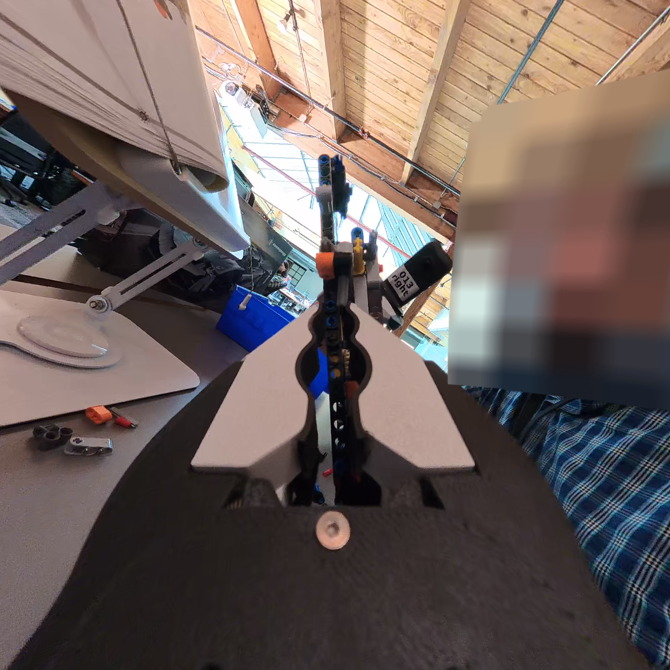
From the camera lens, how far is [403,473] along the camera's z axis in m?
0.064

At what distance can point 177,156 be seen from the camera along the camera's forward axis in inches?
6.11

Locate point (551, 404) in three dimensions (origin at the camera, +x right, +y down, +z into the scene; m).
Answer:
(0.270, 0.087, 0.351)

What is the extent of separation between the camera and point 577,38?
1.924 metres

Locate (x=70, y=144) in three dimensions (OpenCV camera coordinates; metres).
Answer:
(-0.109, -0.079, 0.116)

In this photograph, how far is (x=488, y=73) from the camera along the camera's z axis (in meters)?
2.455

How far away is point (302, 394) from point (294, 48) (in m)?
4.996

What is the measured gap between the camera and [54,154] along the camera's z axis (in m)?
2.876

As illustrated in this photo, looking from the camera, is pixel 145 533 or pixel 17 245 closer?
pixel 145 533

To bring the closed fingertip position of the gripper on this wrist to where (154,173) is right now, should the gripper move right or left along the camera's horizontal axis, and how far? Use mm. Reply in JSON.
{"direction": "left", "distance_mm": 98}

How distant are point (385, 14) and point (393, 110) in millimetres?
961

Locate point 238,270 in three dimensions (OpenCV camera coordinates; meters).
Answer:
(-0.241, -0.162, 0.705)

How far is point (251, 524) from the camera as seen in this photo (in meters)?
0.050

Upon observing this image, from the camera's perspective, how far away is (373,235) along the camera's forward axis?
0.160 meters

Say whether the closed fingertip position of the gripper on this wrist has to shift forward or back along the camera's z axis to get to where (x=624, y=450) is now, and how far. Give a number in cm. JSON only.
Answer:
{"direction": "forward", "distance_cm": 10.7}

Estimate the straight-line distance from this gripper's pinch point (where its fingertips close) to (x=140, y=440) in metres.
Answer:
0.186

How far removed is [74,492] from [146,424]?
8.0 centimetres

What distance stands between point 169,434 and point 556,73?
3.394 metres

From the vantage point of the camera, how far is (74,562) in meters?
0.127

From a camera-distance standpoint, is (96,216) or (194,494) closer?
(194,494)

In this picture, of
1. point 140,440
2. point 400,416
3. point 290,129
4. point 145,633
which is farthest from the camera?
point 290,129

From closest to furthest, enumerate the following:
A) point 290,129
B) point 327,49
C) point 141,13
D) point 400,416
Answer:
point 400,416 → point 141,13 → point 327,49 → point 290,129

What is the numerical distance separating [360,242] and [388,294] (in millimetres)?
209

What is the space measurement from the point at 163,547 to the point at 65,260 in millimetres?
552

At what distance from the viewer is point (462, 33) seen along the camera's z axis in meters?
2.323

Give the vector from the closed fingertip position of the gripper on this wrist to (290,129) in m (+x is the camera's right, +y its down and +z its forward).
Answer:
(-0.695, -3.216, 4.271)
